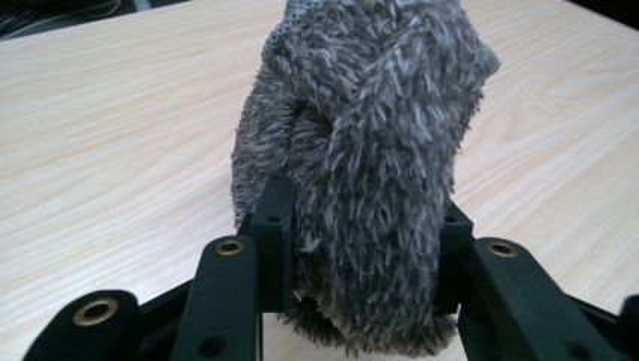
- Tell me the distance from the camera to pixel (253, 244).
- 7.4 centimetres.
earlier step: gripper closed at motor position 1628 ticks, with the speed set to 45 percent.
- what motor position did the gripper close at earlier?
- it closed at 1628 ticks.
- Where along the depth axis is pixel (216, 133), counting from the camera?
- 26.2 centimetres.
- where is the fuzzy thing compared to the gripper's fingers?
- it's in between the two black gripper fingers.
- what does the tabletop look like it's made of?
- it looks like light wood, or something with a wood-grain finish.
- Checking: how far is the grey fuzzy cloth at (369, 136) from my camera right now?
- 7.2 centimetres.
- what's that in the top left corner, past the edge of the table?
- some cables
- Would you say pixel (314, 94) lies more than 10 centimetres from where the camera is? (yes/no)
- No.
